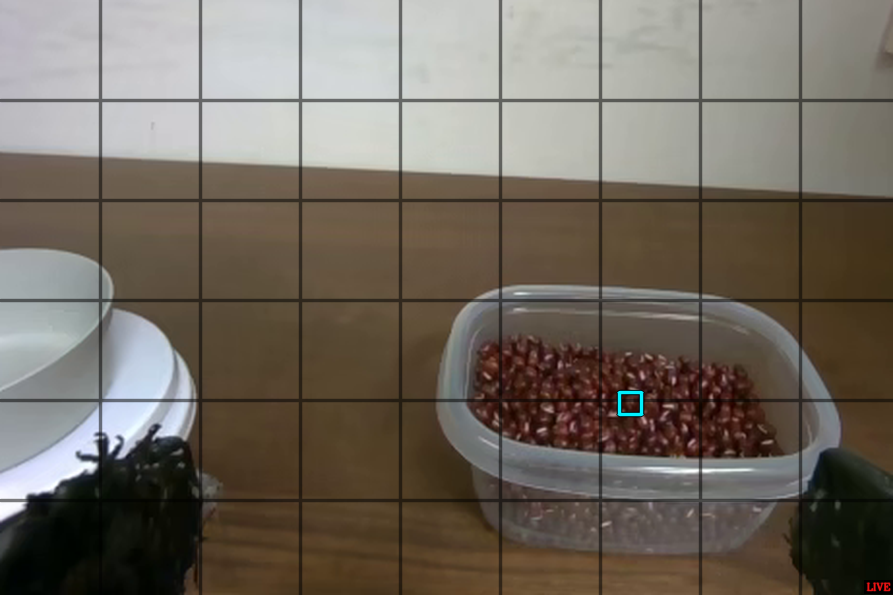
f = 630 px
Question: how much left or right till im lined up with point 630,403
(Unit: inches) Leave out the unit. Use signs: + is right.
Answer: 2.1

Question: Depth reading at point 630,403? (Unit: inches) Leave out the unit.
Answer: 11.2

